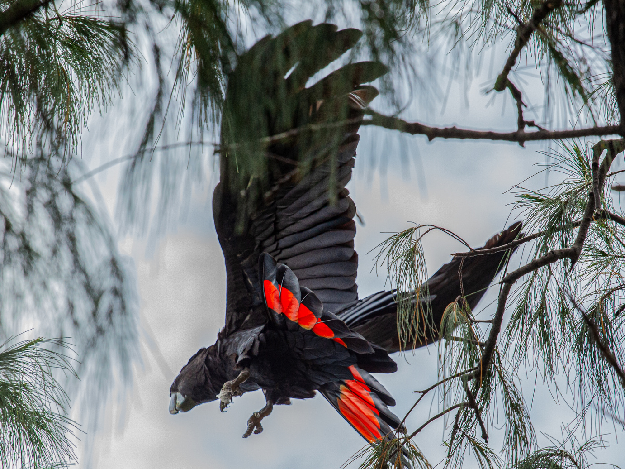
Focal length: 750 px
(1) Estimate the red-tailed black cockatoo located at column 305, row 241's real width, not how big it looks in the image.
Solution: Close to 0.60 metres.
